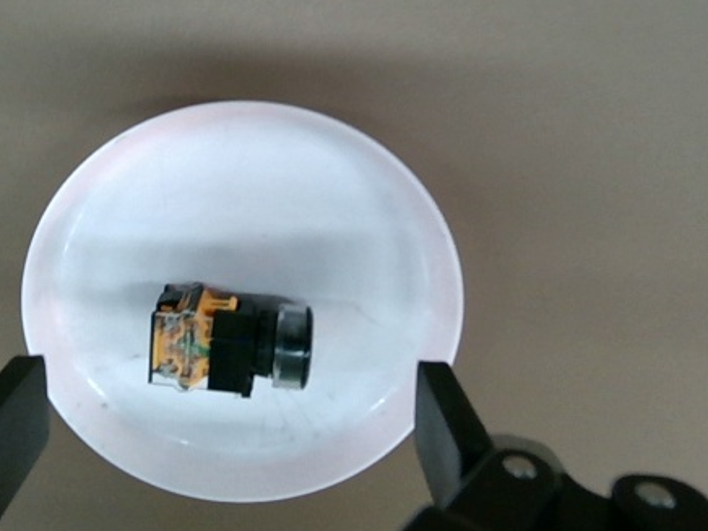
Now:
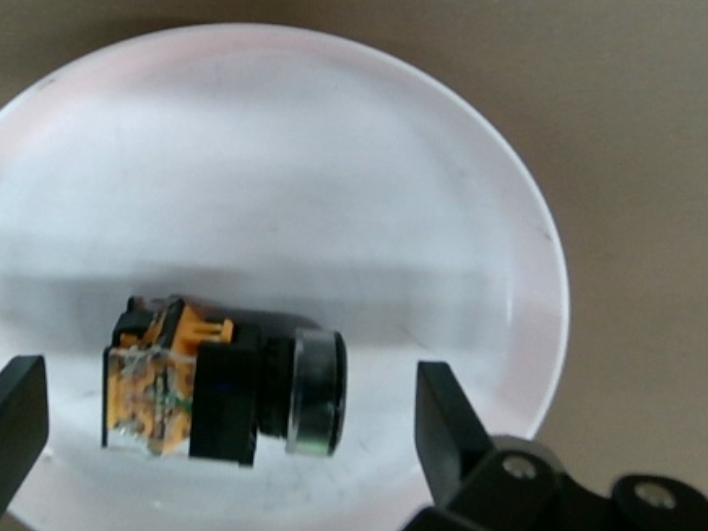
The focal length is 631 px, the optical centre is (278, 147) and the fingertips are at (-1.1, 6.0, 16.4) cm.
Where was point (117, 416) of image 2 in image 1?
[159, 360]
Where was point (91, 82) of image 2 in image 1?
[146, 138]
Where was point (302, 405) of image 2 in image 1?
[283, 354]
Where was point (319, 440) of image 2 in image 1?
[294, 377]
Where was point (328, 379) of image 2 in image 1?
[301, 336]
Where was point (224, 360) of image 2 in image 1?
[231, 322]
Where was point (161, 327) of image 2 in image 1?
[188, 300]
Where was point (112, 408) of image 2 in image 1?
[156, 354]
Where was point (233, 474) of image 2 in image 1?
[237, 402]
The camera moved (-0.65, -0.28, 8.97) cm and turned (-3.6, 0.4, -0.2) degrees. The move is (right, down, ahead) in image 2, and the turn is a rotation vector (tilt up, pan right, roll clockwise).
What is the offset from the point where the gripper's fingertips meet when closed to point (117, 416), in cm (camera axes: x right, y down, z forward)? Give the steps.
Match in image 1: (159, 360)
Lens distortion: small
Corrected for the turn = (159, 360) rotated by (3.6, -0.4, 0.2) degrees = (156, 317)
Disparity in y = 317 - 416 = -99 px
Pixels from centre = 317 - 147 = 170 px
Depth = (focal length * move down - pixels from centre * move ahead) / disparity = (631 * (-0.28) - 170 * 8.97) / (-99) = (-176.68 - 1524.9) / (-99) = -1701.58 / (-99) = 17.2 cm
Right of the camera = (x - centre x) * depth / focal length = (117 - 278) * 17.2 / 631 = -4.4 cm
Down from the camera = (y - centre y) * depth / focal length = (416 - 147) * 17.2 / 631 = 7.3 cm
Offset = (right, down, depth) - fingertips = (-4.4, 7.3, 17.2) - (-1.1, 6.0, 16.4) = (-3.3, 1.3, 0.8) cm
If I closed now, would that point be between the fingertips? maybe
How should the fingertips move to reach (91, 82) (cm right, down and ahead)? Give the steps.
Match in image 1: (146, 138)
Lens distortion: small
Corrected for the turn = (146, 138) rotated by (3.6, -0.4, 0.2) degrees = (141, 98)
Disparity in x = 141 - 91 = 50 px
Pixels from centre = 141 - 278 = -137 px
Depth = (focal length * move right - pixels from centre * move ahead) / disparity = (631 * (-0.65) - (-137) * 8.97) / 50 = (-410.15 - (-1228.89)) / 50 = 818.74 / 50 = 16.4 cm
Right of the camera = (x - centre x) * depth / focal length = (91 - 278) * 16.4 / 631 = -4.9 cm
Down from the camera = (y - centre y) * depth / focal length = (82 - 147) * 16.4 / 631 = -1.7 cm
Offset = (right, down, depth) - fingertips = (-4.9, -1.7, 16.4) - (-1.1, 6.0, 16.4) = (-3.8, -7.7, 0.0) cm
If I closed now, would that point be between the fingertips? no
